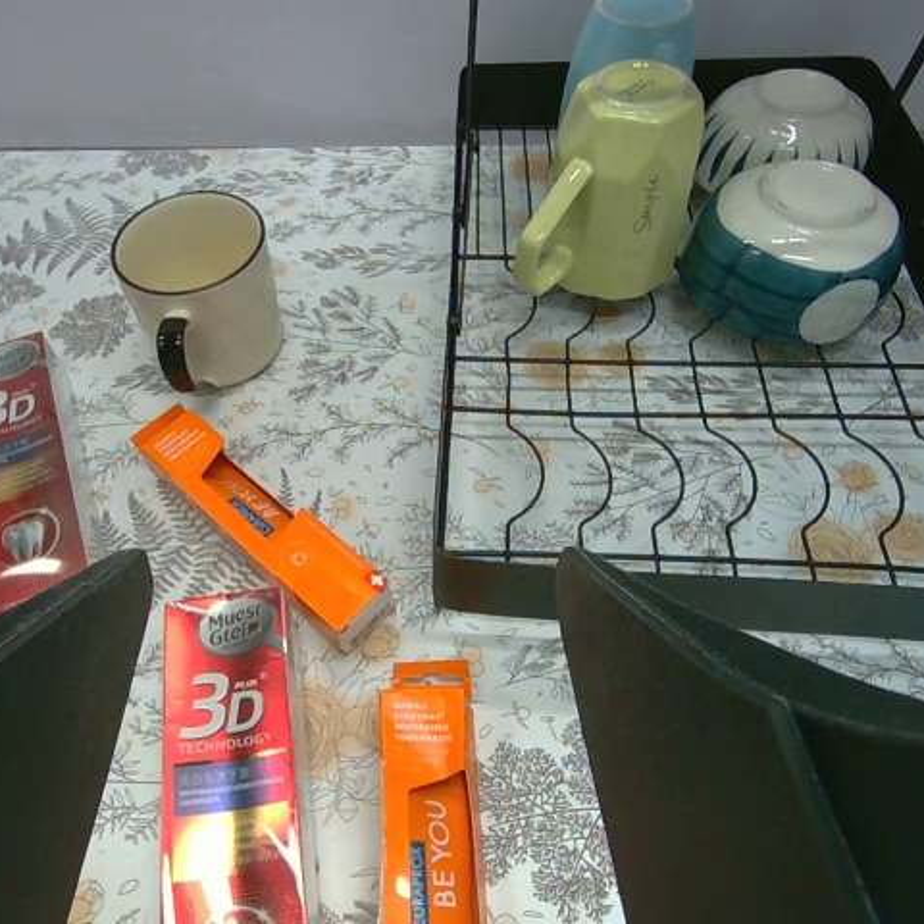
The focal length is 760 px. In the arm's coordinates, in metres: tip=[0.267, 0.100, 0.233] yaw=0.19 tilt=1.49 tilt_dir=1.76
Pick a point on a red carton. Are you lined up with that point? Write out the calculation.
Red carton: pixel (231, 770)
Where the gripper would land if it went straight down: (396, 792)
Gap right in the picture ≈ -0.066 m
Gap up in the picture ≈ 0.008 m
Picture right, in the arm's axes = (cos(yaw), sin(yaw)) = (cos(0.19), sin(0.19)) = (0.982, 0.189)
Picture up, in the arm's axes = (-sin(yaw), cos(yaw)) = (-0.189, 0.982)
Move = gap right · picture right + gap up · picture up = -0.066 · (0.982, 0.189) + 0.008 · (-0.189, 0.982) = (-0.066, -0.005) m
New position = tip + move = (0.267, 0.100) + (-0.066, -0.005) = (0.201, 0.095) m
Length of the move = √((-0.066)² + (-0.005)²) = 0.066 m
Lined up (within 0.02 m)? 0.066 ≥ 0.02, so no
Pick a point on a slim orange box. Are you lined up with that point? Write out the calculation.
Slim orange box: pixel (430, 819)
Where the gripper would land if it went straight down: (396, 792)
Gap right in the picture ≈ 0.014 m
Gap up in the picture ≈ -0.009 m
Picture right, in the arm's axes = (cos(yaw), sin(yaw)) = (cos(0.19), sin(0.19)) = (0.982, 0.189)
Picture up, in the arm's axes = (-sin(yaw), cos(yaw)) = (-0.189, 0.982)
Move = gap right · picture right + gap up · picture up = 0.014 · (0.982, 0.189) + (-0.009) · (-0.189, 0.982) = (0.015, -0.006) m
New position = tip + move = (0.267, 0.100) + (0.015, -0.006) = (0.282, 0.094) m
Length of the move = √(0.015² + (-0.006)²) = 0.016 m
Lined up (within 0.02 m)? 0.016 < 0.02, so yes
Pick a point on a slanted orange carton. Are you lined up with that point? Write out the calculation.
Slanted orange carton: pixel (260, 520)
Where the gripper would land if it went straight down: (396, 792)
Gap right in the picture ≈ -0.064 m
Gap up in the picture ≈ 0.132 m
Picture right, in the arm's axes = (cos(yaw), sin(yaw)) = (cos(0.19), sin(0.19)) = (0.982, 0.189)
Picture up, in the arm's axes = (-sin(yaw), cos(yaw)) = (-0.189, 0.982)
Move = gap right · picture right + gap up · picture up = -0.064 · (0.982, 0.189) + 0.132 · (-0.189, 0.982) = (-0.088, 0.118) m
New position = tip + move = (0.267, 0.100) + (-0.088, 0.118) = (0.179, 0.218) m
Length of the move = √((-0.088)² + 0.118²) = 0.147 m
Lined up (within 0.02 m)? 0.147 ≥ 0.02, so no
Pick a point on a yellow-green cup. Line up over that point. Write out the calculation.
Yellow-green cup: pixel (616, 174)
Where the gripper would land if it went straight down: (396, 792)
Gap right in the picture ≈ 0.129 m
Gap up in the picture ≈ 0.286 m
Picture right, in the arm's axes = (cos(yaw), sin(yaw)) = (cos(0.19), sin(0.19)) = (0.982, 0.189)
Picture up, in the arm's axes = (-sin(yaw), cos(yaw)) = (-0.189, 0.982)
Move = gap right · picture right + gap up · picture up = 0.129 · (0.982, 0.189) + 0.286 · (-0.189, 0.982) = (0.073, 0.305) m
New position = tip + move = (0.267, 0.100) + (0.073, 0.305) = (0.340, 0.405) m
Length of the move = √(0.073² + 0.305²) = 0.314 m
Lined up already (within 0.02 m)? 0.314 ≥ 0.02, so no
